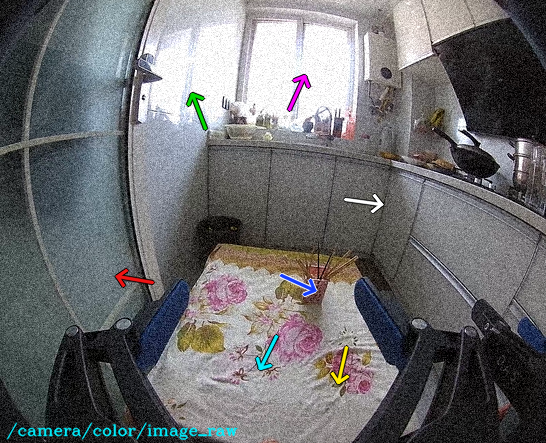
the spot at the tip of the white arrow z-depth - 134 centimetres.
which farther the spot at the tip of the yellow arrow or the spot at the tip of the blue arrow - The spot at the tip of the blue arrow.
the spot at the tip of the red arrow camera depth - 38 centimetres.
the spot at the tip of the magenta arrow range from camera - 162 centimetres.
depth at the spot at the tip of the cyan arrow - 41 centimetres.
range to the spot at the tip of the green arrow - 86 centimetres.
